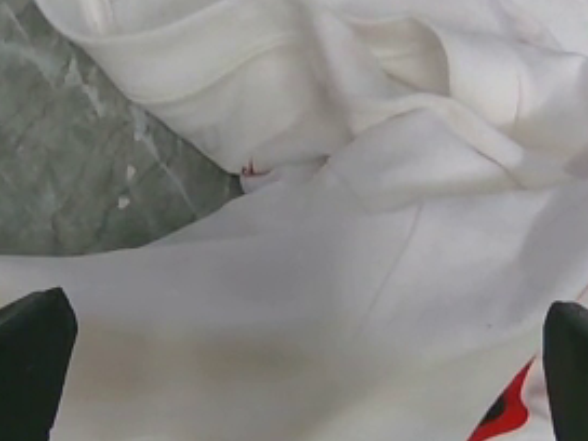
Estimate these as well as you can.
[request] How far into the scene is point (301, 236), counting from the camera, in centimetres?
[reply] I'd say 23.3 centimetres.
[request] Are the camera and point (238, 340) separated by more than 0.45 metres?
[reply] nope
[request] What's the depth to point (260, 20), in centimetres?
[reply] 28.3 centimetres.
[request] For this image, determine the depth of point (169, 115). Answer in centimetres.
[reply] 28.7 centimetres or so.
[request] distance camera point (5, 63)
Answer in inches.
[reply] Around 11.4 inches.
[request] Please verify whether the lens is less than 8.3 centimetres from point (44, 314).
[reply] nope
